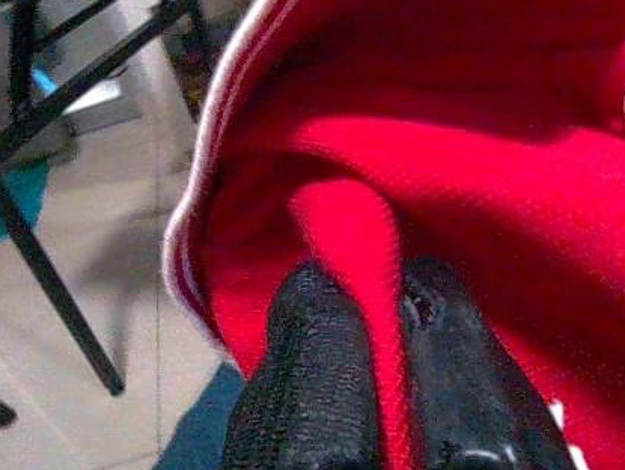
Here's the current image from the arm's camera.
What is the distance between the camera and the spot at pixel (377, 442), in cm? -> 5.8 cm
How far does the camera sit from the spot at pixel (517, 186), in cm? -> 7.9 cm
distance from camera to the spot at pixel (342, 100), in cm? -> 9.3 cm
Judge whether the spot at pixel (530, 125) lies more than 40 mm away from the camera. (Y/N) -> Y
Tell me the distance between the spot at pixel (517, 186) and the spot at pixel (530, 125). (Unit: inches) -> 0.7 in
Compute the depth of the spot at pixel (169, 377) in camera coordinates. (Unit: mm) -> 1007 mm
